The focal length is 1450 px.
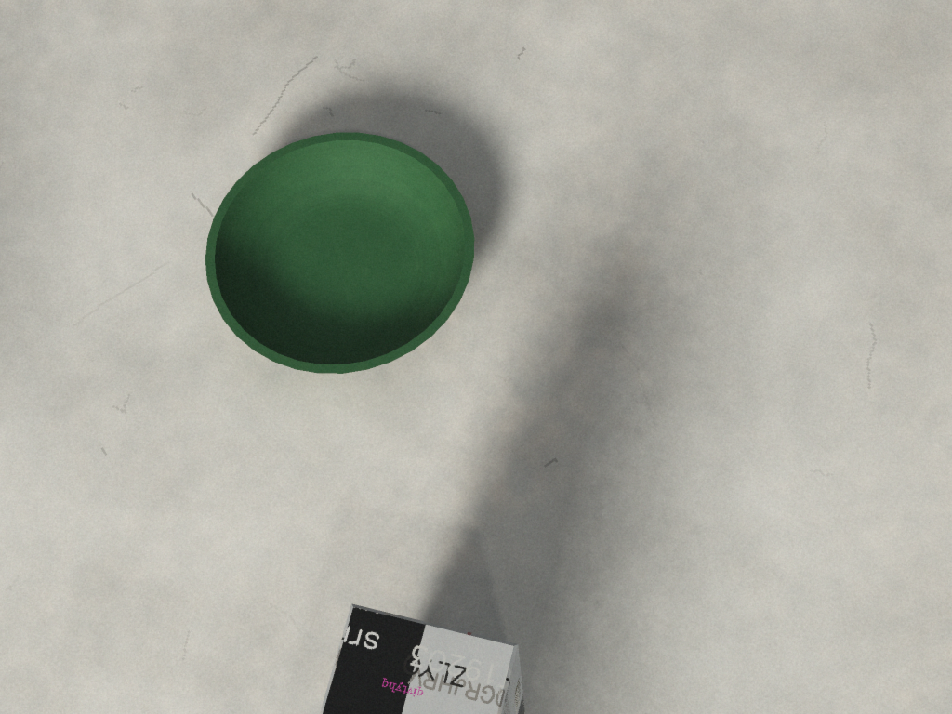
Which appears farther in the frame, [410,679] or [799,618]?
[799,618]

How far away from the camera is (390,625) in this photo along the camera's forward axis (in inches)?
13.21

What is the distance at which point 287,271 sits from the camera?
0.476 metres

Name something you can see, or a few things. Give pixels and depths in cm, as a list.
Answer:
- bowl (339, 253): 47.7 cm

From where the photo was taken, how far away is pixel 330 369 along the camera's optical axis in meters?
0.445

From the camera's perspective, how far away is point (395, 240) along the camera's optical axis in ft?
1.569

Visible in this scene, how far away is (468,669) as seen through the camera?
0.331m

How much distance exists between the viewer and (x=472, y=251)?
458 millimetres

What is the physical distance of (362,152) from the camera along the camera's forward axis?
0.479 metres

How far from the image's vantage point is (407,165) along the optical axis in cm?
47.6

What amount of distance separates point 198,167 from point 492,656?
0.770 feet

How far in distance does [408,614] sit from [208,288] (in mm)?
129

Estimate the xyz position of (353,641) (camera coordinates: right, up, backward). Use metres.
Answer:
(-0.028, -0.066, -0.335)

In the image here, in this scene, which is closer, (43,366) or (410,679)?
(410,679)

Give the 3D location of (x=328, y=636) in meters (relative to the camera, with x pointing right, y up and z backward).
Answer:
(-0.044, -0.083, -0.432)

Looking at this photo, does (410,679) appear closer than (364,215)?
Yes

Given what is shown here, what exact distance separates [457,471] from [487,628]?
0.050 meters

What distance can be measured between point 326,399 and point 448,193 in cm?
7.7
